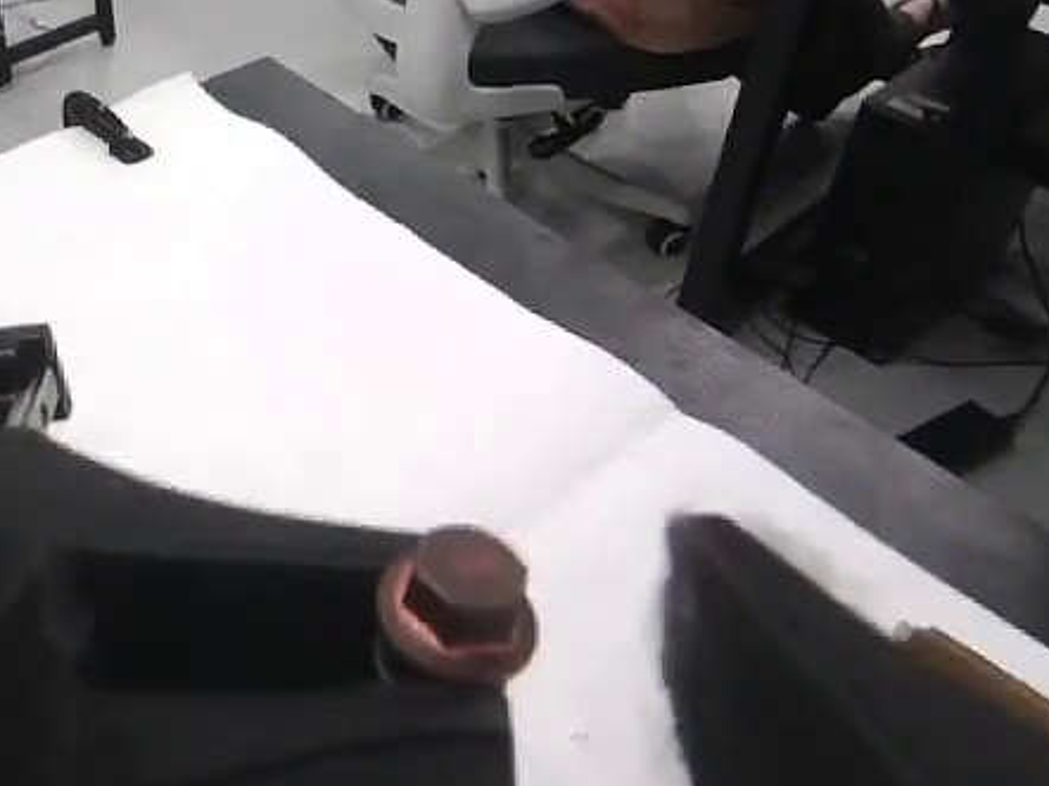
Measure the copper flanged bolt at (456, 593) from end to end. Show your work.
Real size ≈ 1.9 cm
Opposite edges: (456, 528), (456, 680)
Size in pixels = 680 - 528 = 152 px
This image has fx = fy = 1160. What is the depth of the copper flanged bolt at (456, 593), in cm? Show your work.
Distance from the camera = focal length × real size / size in pixels = 1160 × 1.9 / 152 = 14.5 cm
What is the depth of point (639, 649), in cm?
48.6
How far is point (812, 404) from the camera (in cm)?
60.4
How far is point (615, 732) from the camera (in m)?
0.458
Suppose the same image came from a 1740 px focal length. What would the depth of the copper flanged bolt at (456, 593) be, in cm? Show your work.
Distance from the camera = focal length × real size / size in pixels = 1740 × 1.9 / 152 = 21.8 cm
